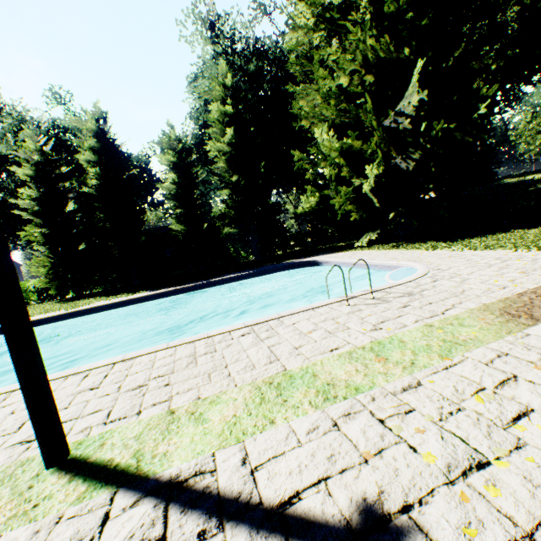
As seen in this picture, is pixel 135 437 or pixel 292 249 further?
pixel 292 249

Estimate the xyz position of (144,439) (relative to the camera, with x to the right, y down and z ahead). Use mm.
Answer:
(-1339, 1798, 2885)

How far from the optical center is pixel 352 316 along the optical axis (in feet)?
17.8

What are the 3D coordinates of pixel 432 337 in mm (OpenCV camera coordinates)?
(2362, 981, 3947)

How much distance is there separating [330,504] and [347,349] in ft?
7.76

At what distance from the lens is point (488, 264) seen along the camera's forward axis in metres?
7.62

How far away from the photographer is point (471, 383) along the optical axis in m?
2.80

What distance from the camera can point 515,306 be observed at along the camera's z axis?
14.7ft

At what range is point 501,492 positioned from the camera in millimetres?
1722

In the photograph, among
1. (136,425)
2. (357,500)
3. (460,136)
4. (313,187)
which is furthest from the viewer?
(313,187)

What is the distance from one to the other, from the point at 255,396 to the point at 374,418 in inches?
54.3

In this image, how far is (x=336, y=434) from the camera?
2.46 metres

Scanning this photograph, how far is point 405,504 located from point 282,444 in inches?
40.8

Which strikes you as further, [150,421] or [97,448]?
[150,421]

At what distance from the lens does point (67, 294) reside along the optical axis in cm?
2252

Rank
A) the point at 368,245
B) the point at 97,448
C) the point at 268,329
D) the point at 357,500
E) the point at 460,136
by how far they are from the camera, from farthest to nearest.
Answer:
the point at 368,245 → the point at 460,136 → the point at 268,329 → the point at 97,448 → the point at 357,500

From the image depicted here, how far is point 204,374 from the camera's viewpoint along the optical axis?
412 centimetres

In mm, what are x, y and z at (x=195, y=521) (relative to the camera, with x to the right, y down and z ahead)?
(-524, 1762, 1896)

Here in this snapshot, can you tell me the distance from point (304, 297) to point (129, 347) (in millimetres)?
10013

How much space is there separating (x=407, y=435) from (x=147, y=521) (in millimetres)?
2118

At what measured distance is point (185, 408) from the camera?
130 inches

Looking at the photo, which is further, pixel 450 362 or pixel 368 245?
pixel 368 245

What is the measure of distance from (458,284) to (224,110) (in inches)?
879
